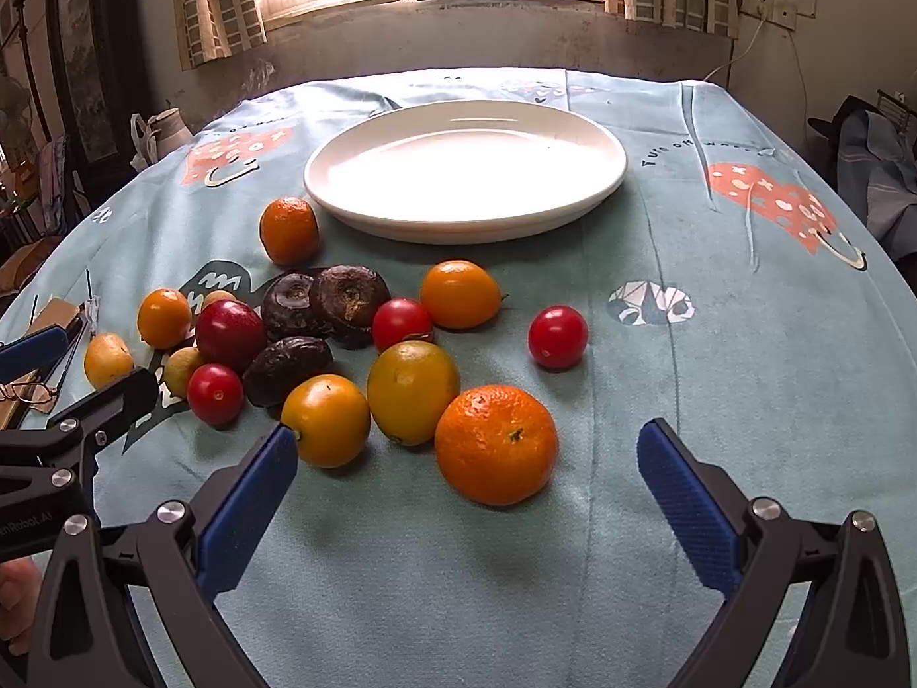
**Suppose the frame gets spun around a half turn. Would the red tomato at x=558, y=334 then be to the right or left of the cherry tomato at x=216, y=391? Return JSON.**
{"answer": "left"}

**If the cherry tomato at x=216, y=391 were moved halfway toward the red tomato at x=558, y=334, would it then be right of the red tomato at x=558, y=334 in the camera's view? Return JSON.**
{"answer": "no"}

